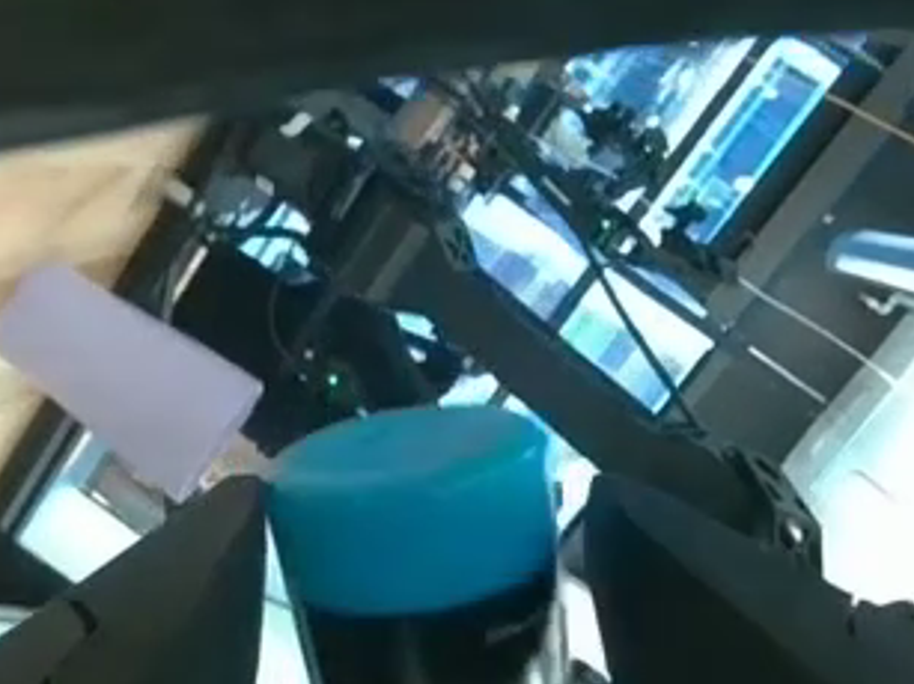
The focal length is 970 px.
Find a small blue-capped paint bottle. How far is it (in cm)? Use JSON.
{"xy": [409, 504], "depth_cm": 9.3}
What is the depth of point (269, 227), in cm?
68.3
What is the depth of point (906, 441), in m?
4.159
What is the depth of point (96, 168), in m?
0.491
